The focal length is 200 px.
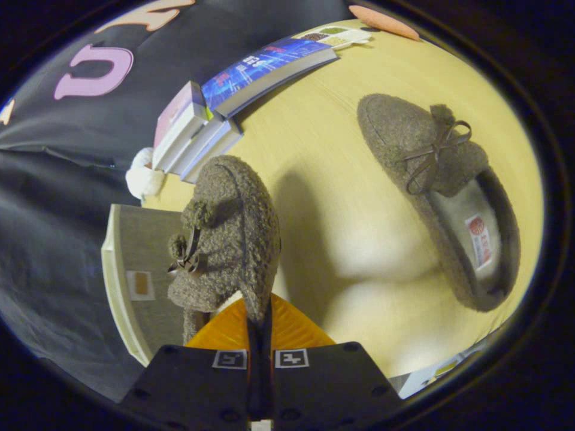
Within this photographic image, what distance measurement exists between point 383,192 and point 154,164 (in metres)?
0.395

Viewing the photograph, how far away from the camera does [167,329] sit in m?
0.155

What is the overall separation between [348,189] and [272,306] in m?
0.157

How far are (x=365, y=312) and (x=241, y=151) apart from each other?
323 mm

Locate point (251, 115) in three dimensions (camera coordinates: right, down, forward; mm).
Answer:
(-60, -217, 320)

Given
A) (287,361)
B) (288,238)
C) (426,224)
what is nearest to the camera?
(287,361)

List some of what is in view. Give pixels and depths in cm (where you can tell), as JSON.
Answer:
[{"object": "blue cover", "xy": [262, 69]}, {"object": "pale wooden table", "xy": [328, 179], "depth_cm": 22.4}, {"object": "black cloth wall", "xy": [35, 209]}]

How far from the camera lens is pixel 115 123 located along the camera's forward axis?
0.467m

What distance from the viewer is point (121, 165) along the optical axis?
68.8 centimetres

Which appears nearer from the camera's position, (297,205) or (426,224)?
(426,224)

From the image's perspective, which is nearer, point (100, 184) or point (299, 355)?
point (299, 355)

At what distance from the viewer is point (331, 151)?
0.747ft

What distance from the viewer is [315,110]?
249 mm

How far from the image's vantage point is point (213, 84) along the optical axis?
0.306m

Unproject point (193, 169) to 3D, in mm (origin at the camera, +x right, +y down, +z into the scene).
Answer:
(-184, -108, 348)

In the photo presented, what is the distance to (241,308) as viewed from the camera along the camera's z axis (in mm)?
112

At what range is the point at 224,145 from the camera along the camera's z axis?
12.77 inches

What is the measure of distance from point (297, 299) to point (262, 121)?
1.046 feet
